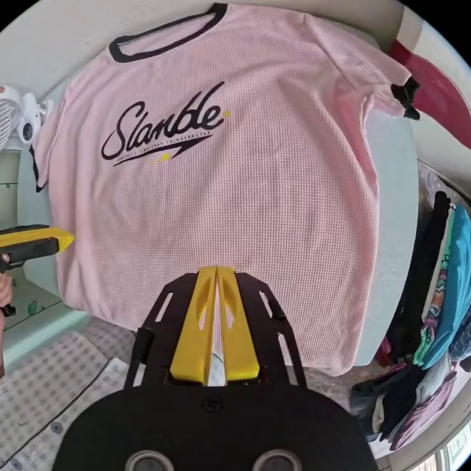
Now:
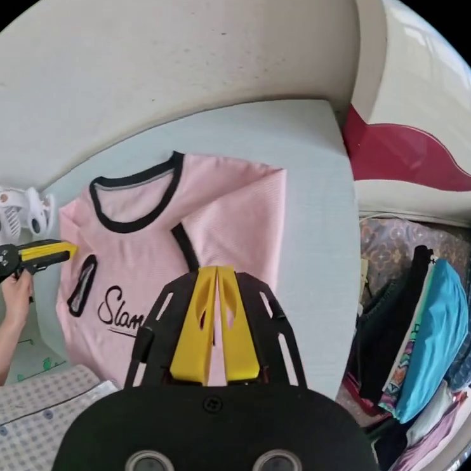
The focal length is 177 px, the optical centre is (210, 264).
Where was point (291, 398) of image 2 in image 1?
on the gripper
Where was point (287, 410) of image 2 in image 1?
on the gripper
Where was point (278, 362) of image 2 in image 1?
on the gripper
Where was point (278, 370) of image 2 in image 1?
on the gripper
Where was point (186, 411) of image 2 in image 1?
on the gripper
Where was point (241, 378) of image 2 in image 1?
on the gripper
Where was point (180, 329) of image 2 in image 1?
on the gripper
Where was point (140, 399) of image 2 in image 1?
on the gripper
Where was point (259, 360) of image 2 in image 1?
on the gripper
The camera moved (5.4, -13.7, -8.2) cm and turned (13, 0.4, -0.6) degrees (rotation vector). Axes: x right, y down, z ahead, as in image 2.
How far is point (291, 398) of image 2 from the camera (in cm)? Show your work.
Match in image 1: it moves with the camera, so can't triangulate
Depth ~ 4.3 cm
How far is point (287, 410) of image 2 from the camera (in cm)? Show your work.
Match in image 1: it moves with the camera, so can't triangulate
Depth ~ 4.0 cm
